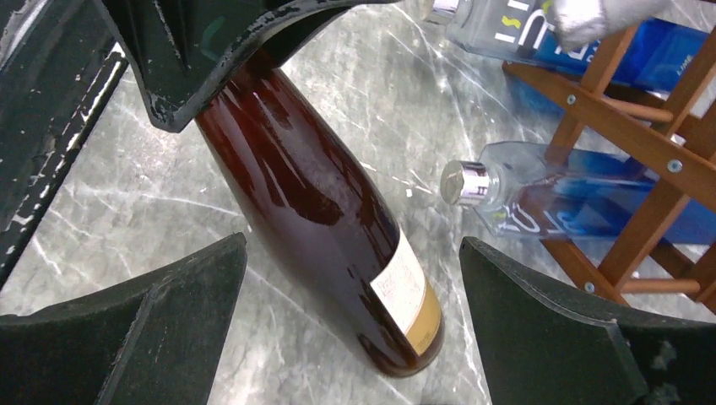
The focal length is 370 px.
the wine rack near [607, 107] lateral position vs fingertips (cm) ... right 19.0
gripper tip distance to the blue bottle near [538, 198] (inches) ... 7.0
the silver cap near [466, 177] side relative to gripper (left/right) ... right
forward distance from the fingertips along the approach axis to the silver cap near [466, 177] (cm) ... 10.0
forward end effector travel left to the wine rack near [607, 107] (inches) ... 6.0
